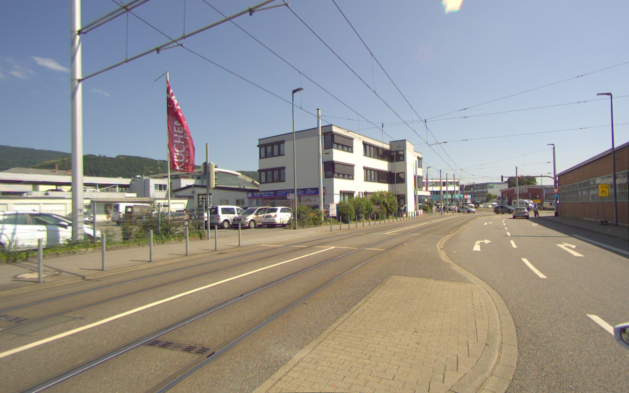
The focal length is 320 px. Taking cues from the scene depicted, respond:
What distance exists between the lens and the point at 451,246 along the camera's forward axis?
40.6ft

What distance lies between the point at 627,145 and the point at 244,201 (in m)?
41.6

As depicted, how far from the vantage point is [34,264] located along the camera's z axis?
844 cm

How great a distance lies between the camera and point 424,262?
28.7ft

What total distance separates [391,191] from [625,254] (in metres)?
43.1

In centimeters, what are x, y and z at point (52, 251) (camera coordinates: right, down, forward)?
(-801, 152, 979)

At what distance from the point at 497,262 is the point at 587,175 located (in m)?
29.6

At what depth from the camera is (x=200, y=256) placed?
10.4 meters

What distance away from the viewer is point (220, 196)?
51.6 m

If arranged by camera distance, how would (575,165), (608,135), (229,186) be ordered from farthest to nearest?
1. (229,186)
2. (575,165)
3. (608,135)

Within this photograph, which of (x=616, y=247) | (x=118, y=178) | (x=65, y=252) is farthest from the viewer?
(x=118, y=178)

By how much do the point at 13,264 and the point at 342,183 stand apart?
34.8 metres

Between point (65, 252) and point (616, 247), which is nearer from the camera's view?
point (65, 252)

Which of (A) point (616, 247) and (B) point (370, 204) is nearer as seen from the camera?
(A) point (616, 247)

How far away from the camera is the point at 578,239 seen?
14286mm

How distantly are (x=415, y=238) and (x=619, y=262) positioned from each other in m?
6.84

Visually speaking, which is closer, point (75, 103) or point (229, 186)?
point (75, 103)

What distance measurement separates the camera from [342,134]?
41126mm

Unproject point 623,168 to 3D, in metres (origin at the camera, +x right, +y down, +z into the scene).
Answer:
(20.49, -1.96, 21.54)

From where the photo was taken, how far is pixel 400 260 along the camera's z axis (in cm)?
890

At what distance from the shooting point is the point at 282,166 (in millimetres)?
44172

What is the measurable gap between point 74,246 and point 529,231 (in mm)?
21410

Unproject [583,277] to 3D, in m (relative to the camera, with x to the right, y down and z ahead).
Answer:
(5.78, 1.65, 7.00)
